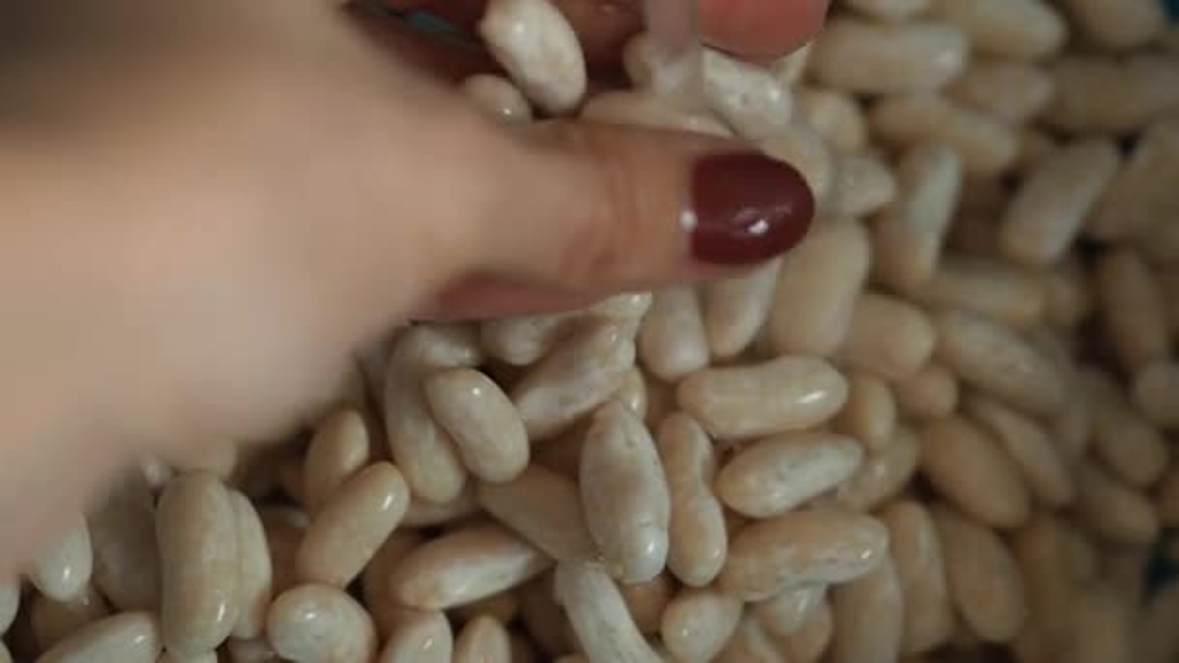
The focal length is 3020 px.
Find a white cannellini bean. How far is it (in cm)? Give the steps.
Location: (625, 495)
Edges: (611, 402), (638, 580)
Size in the image = sqrt((638 - 611)**2 + (580 - 402)**2) = 180 px
True size ~ 1.8 cm
Depth = focal length * true size / size in the image = 3020 * 1.8 / 180 = 30.2 cm
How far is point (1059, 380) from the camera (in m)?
0.33
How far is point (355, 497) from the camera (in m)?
0.30
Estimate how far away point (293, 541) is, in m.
0.31
